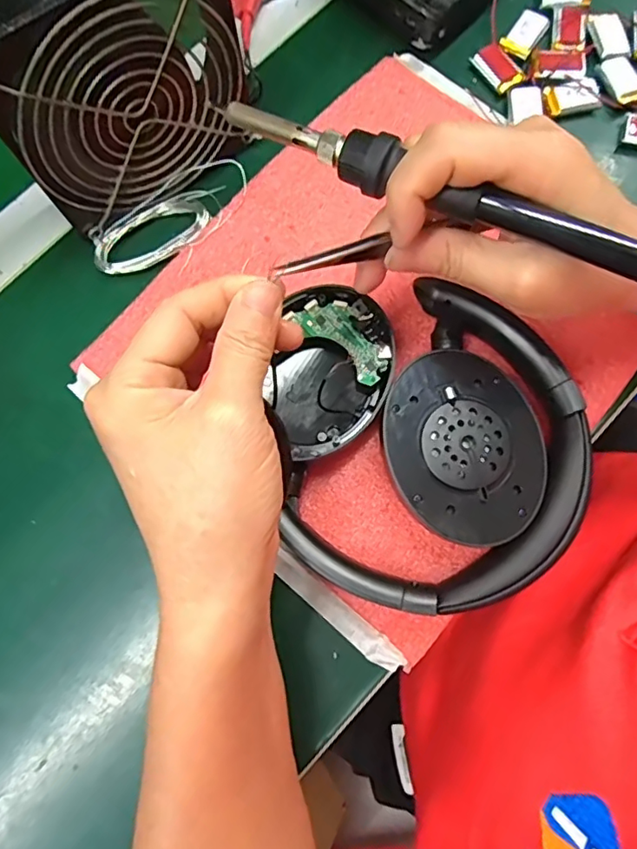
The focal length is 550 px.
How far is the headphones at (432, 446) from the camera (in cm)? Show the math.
Edges: (426, 277), (426, 615)
True size ≈ 16.4 cm
Apparent size = 615 - 277 = 338 px
Depth = focal length * true size / apparent size = 550 * 16.4 / 338 = 26.7 cm
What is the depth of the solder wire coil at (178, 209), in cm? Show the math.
Edges: (99, 271), (244, 169)
True size ≈ 10.0 cm
Apparent size = sqrt((244 - 99)^2 + (271 - 169)^2) = 177 px
Depth = focal length * true size / apparent size = 550 * 10.0 / 177 = 31.1 cm
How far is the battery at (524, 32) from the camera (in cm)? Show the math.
Edges: (541, 13), (510, 55)
True size ≈ 3.2 cm
Apparent size = sqrt((541 - 510)^2 + (55 - 13)^2) = 52 px
Depth = focal length * true size / apparent size = 550 * 3.2 / 52 = 33.8 cm
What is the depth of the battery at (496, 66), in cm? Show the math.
Edges: (481, 48), (514, 86)
True size ≈ 3.1 cm
Apparent size = sqrt((514 - 481)^2 + (86 - 48)^2) = 50 px
Depth = focal length * true size / apparent size = 550 * 3.1 / 50 = 34.1 cm
